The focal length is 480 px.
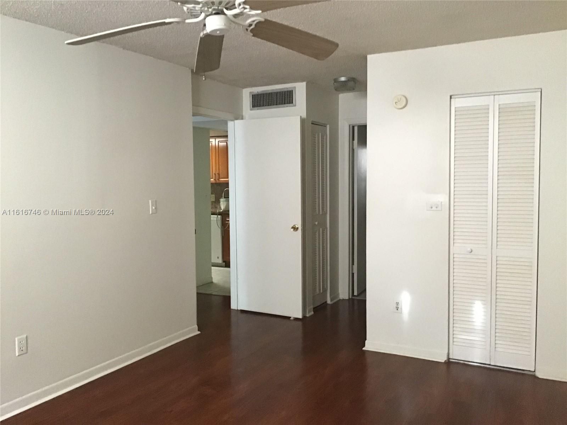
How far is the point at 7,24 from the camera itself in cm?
276

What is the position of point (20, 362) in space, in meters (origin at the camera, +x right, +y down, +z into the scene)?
(-1.59, 0.91, 2.87)

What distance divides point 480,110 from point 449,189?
0.61m

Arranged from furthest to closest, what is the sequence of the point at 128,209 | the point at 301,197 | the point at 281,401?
the point at 301,197
the point at 128,209
the point at 281,401

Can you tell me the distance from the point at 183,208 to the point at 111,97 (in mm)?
1128

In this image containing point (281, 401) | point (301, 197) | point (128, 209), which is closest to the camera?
point (281, 401)

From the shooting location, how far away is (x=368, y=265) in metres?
3.84

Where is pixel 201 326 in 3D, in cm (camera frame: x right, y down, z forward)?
(-78, 109, 453)

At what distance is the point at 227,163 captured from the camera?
7.62m

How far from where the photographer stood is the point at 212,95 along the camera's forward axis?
15.1 feet

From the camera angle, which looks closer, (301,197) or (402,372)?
(402,372)

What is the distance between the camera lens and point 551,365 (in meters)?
3.28

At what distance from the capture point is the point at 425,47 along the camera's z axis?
3529 mm

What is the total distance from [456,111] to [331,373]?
2.11 meters

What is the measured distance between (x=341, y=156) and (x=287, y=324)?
2.04 metres

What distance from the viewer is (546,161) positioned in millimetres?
3232

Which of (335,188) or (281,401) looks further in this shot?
(335,188)

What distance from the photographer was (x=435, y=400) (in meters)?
2.98

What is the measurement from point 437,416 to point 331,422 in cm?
63

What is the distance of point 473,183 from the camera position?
3479mm

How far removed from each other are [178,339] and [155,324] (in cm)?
32

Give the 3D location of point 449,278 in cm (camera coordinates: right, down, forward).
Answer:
(125, 50, 359)

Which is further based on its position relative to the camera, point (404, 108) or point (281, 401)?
point (404, 108)
